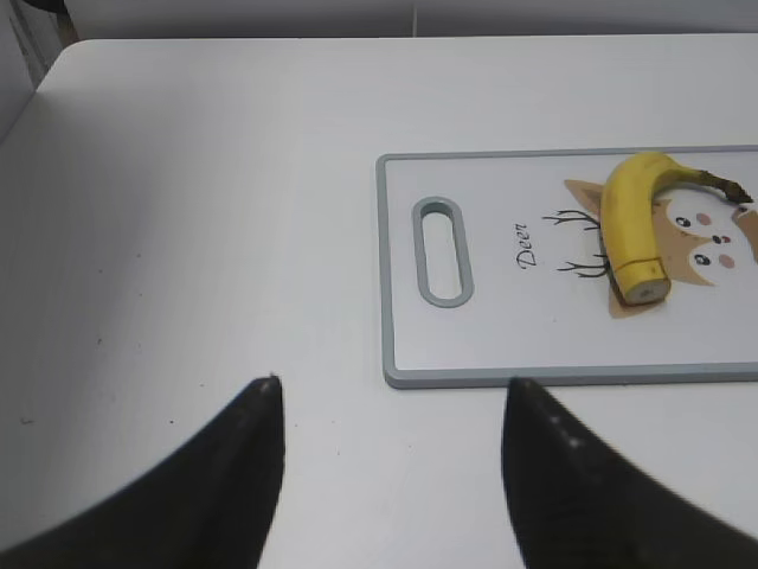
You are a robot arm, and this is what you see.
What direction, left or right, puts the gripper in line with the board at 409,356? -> Pretty sure it's right.
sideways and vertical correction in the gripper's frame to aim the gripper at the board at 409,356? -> Move 0.5in to the right and 4.7in down.
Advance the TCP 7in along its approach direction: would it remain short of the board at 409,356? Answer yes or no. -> Yes
